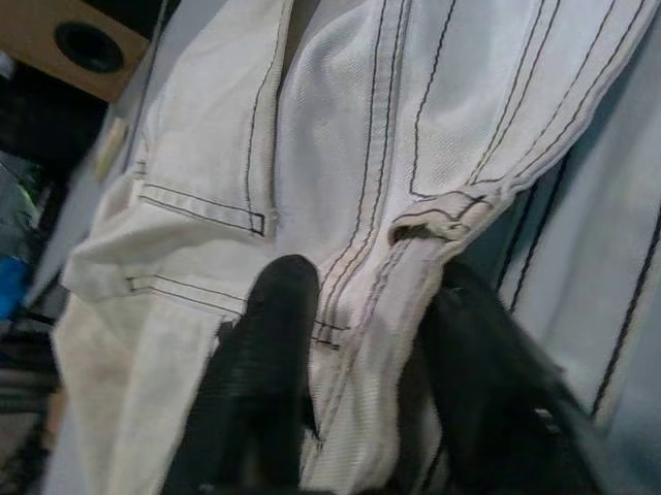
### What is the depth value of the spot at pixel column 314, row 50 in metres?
0.14 m

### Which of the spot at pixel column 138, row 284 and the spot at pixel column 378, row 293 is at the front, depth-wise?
the spot at pixel column 378, row 293

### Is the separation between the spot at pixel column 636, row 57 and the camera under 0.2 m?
yes

